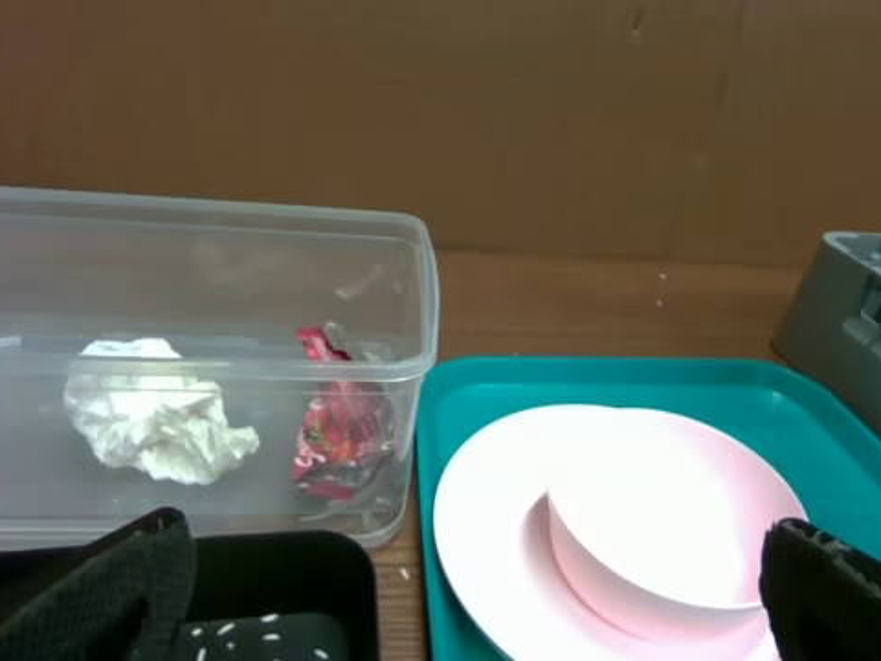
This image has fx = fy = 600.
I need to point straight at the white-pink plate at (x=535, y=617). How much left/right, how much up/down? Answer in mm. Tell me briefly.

24 mm to the right and 151 mm down, roughly.

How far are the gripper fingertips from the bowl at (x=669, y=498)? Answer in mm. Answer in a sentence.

The gap is 251 mm.

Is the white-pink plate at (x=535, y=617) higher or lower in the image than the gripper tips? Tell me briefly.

In the image, the white-pink plate at (x=535, y=617) appears lower than the gripper tips.

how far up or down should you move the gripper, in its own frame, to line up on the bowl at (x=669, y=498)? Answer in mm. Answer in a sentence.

The up/down move of the end effector in its own frame that lines it up with the bowl at (x=669, y=498) is 148 mm down.

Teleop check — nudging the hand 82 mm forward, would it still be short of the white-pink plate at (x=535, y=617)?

Yes

